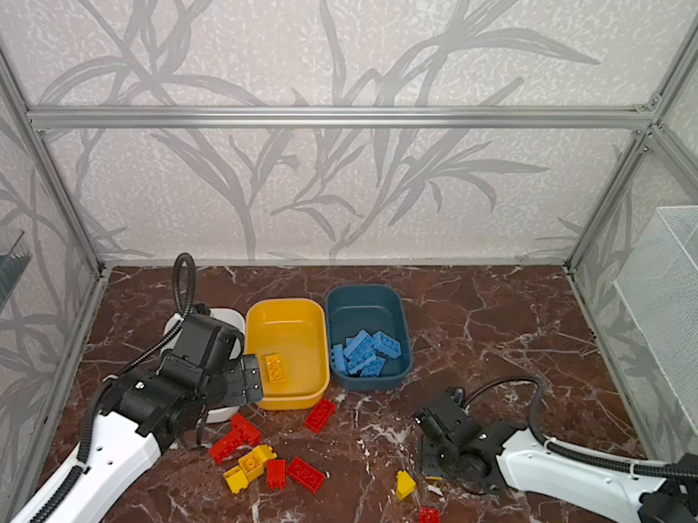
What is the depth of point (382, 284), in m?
1.180
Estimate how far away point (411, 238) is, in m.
1.225
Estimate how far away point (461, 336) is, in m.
1.096
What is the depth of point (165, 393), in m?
0.515
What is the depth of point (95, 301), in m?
1.191
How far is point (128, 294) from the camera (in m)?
1.177
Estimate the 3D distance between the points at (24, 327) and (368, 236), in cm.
76.9
